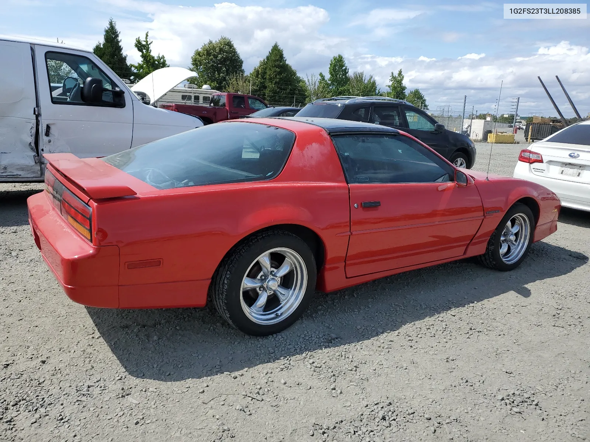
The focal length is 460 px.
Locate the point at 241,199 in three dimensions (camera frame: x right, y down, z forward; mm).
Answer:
(-314, -129, 2740)

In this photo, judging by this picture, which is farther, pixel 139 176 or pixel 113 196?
pixel 139 176

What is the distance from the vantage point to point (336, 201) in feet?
10.3

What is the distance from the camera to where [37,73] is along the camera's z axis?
5668mm

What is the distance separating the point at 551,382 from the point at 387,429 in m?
1.17

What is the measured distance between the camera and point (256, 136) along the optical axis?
3363 mm

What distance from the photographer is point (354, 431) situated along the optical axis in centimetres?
223

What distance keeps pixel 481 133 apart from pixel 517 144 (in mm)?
2840

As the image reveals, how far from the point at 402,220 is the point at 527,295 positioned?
142 centimetres

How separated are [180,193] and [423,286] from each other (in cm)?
238

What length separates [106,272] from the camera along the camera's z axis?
239 cm

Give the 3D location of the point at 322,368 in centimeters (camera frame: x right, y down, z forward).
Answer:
(16, 86, 271)

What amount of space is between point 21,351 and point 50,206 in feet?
3.10

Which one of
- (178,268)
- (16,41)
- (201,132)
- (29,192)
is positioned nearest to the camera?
(178,268)

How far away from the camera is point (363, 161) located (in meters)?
3.46

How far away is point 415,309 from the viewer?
357 cm

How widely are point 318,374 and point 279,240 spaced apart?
0.82 metres

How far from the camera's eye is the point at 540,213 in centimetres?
464

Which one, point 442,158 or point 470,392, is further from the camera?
point 442,158

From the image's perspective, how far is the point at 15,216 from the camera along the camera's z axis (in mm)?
5582

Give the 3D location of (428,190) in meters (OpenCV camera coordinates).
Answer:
(1.06, -0.24, 3.67)

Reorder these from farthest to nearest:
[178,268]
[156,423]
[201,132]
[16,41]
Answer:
[16,41], [201,132], [178,268], [156,423]

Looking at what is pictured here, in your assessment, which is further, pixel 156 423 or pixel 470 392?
pixel 470 392
